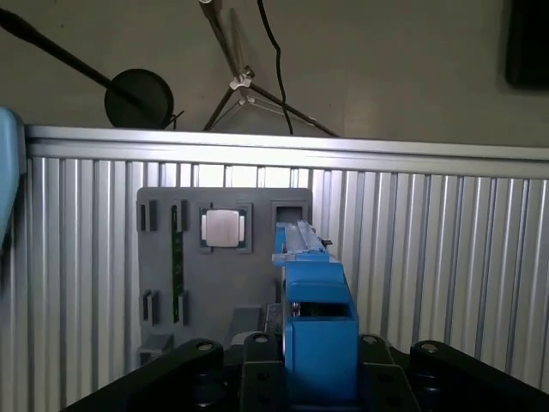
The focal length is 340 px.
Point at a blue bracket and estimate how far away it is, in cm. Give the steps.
Location: (321, 318)
Opposite edges: (284, 315), (355, 307)
Size in pixels = √((355 − 284)² + (315 − 307)²) = 71 px
Actual size ≈ 2.1 cm
Distance from the camera = focal length × actual size ÷ size in pixels = 340 × 2.1 ÷ 71 = 10.1 cm
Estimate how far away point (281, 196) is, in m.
0.39
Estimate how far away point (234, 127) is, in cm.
116.7
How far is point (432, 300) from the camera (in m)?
0.41
